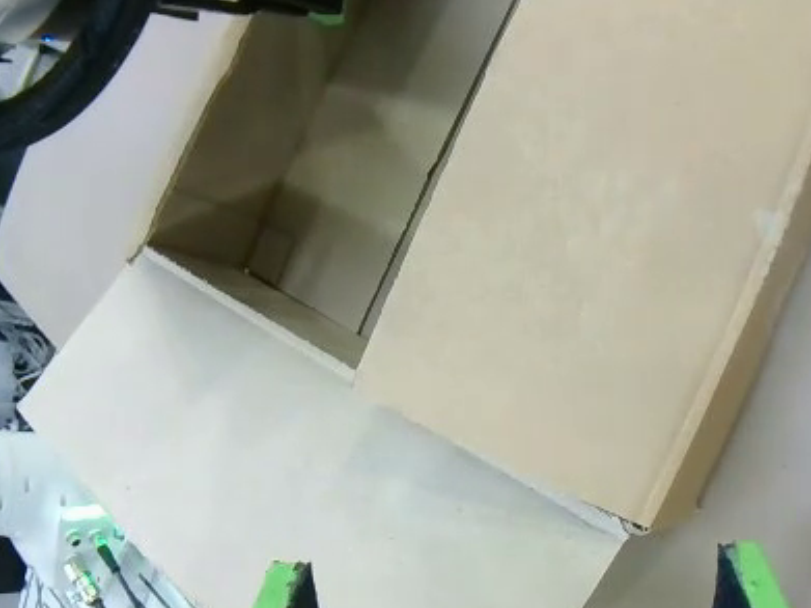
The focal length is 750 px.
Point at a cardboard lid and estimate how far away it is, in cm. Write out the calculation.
Position in the image: (571, 304)
Edges: (465, 120), (773, 254)
Size in pixels = sqrt((773 - 465)^2 + (254 - 120)^2) = 336 px
Actual size: about 12.3 cm
Depth = focal length * actual size / size in pixels = 750 * 12.3 / 336 = 27.5 cm
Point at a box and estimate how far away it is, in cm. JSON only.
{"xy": [525, 194], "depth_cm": 26.5}
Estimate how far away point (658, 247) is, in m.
0.26
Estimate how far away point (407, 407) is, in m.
0.27
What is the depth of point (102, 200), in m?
0.63
